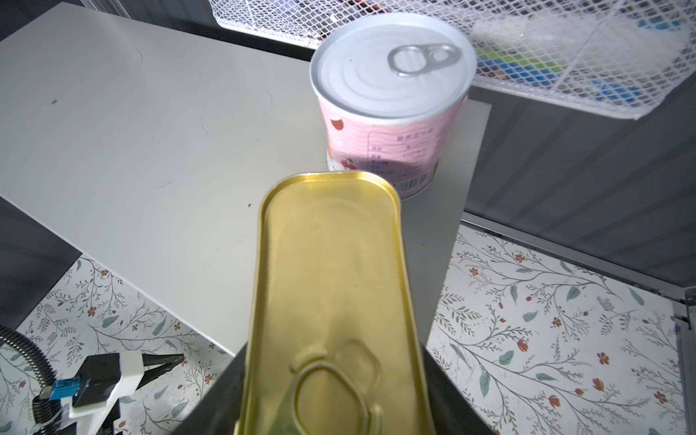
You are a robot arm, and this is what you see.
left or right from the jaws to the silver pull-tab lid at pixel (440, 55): Right
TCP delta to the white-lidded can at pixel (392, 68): Right by 1.1 in, up by 3.6 in and forward by 2.6 in
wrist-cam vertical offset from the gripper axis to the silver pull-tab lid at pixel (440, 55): Up by 3.8 in
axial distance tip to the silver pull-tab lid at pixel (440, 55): 2.7 in
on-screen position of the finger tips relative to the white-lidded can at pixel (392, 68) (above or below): Below
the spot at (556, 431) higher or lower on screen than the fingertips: Lower
